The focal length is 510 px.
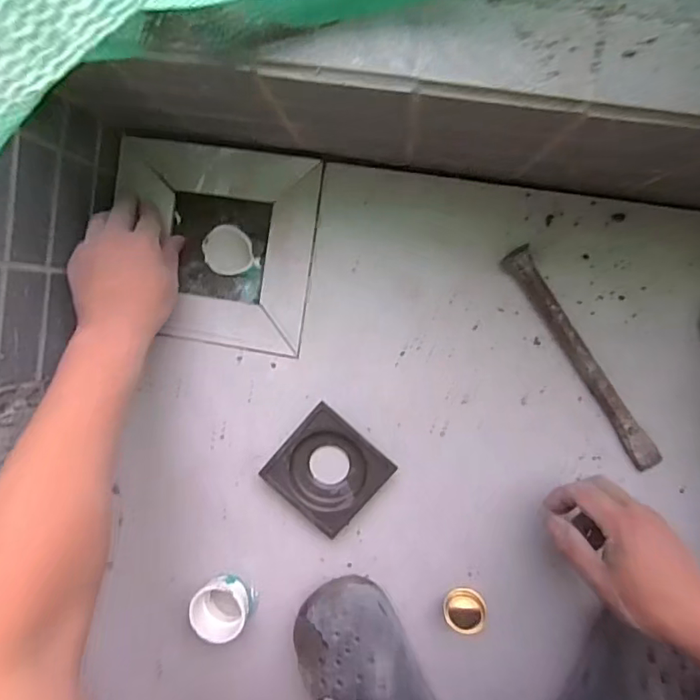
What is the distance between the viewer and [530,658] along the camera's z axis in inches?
20.23

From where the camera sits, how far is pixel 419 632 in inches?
20.87

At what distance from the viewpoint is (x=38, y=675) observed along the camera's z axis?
263 millimetres

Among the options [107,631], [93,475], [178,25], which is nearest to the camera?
[178,25]

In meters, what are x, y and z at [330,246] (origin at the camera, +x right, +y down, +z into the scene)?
(-0.019, -0.101, 0.497)

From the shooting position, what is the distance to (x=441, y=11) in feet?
0.950

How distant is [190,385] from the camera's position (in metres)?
0.518

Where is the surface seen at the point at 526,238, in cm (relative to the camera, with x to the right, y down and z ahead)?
(16.6, -10.5, 47.7)

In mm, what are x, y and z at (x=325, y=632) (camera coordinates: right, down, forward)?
(-23, 268, 479)

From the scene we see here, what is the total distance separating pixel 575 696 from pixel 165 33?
25.09 inches

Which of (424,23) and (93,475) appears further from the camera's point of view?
(93,475)

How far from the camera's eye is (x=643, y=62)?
11.31 inches

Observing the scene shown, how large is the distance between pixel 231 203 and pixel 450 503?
14.84 inches

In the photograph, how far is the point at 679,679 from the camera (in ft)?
1.488

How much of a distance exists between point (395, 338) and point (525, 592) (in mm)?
289

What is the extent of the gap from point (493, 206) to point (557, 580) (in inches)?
14.53

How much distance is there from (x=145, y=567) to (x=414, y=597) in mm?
287

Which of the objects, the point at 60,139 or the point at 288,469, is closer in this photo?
the point at 60,139

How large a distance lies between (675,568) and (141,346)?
0.449 m

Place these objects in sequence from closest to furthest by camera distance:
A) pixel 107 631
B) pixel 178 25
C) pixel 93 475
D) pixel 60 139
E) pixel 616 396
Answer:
pixel 178 25 → pixel 93 475 → pixel 60 139 → pixel 616 396 → pixel 107 631

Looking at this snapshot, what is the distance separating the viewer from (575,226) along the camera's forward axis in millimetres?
475

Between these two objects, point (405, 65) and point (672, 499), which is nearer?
point (405, 65)

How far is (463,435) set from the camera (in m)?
0.504
